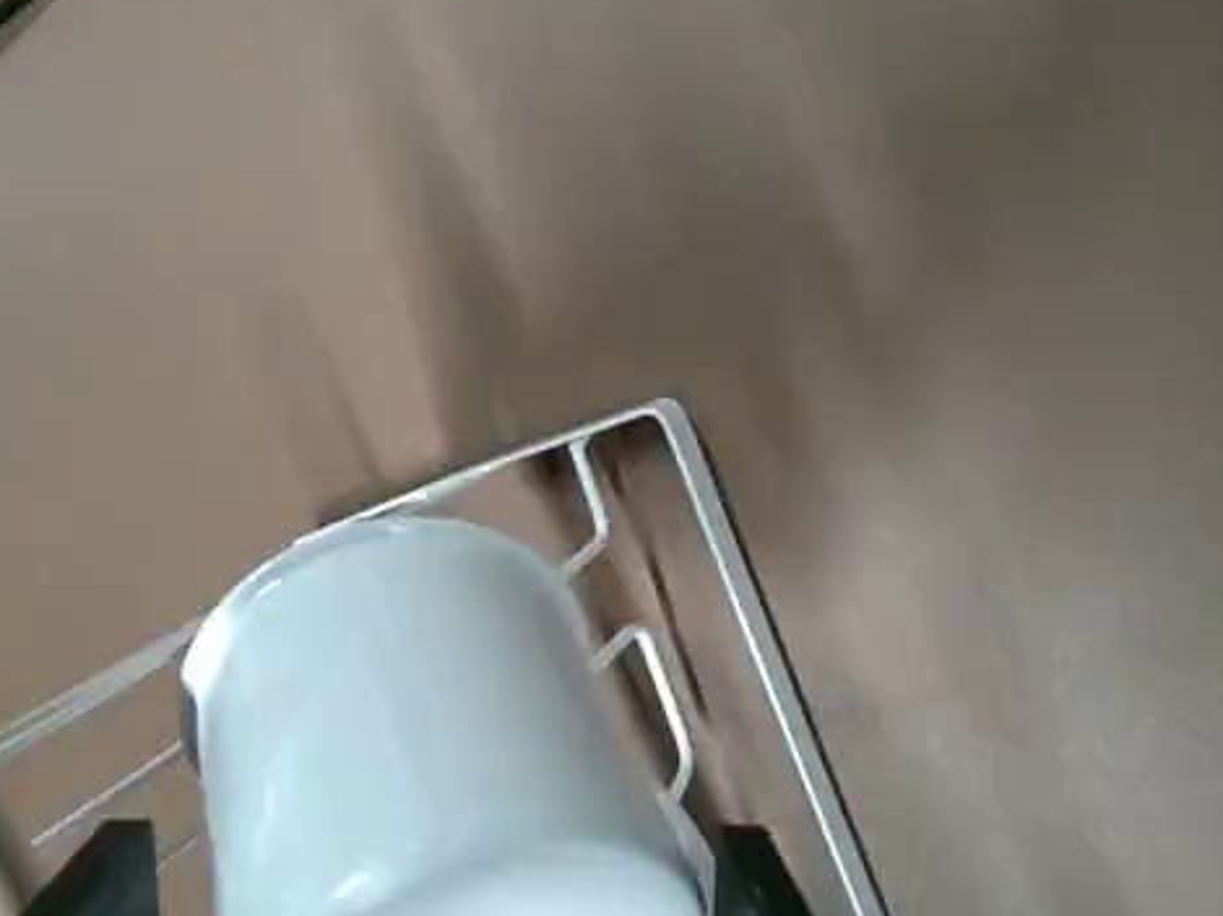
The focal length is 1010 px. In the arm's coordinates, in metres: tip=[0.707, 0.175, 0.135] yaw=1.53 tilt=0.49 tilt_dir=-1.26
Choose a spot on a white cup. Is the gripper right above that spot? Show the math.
White cup: at (441, 813)
Spot straight below the gripper: (440, 843)
Offset right in the image ≈ 0.017 m
Offset up in the image ≈ 0.026 m
Image right, in the arm's axes = (cos(yaw), sin(yaw)) = (cos(1.53), sin(1.53)) = (0.041, 0.999)
Image up, in the arm's axes = (-sin(yaw), cos(yaw)) = (-0.999, 0.041)
Move = offset right · image right + offset up · image up = 0.017 · (0.041, 0.999) + 0.026 · (-0.999, 0.041) = (-0.025, 0.018) m
New position = tip + move = (0.707, 0.175) + (-0.025, 0.018) = (0.682, 0.193) m
Distance to move = √((-0.025)² + 0.018²) = 0.031 m
Lined up (within 0.02 m)? 0.031 ≥ 0.02, so no
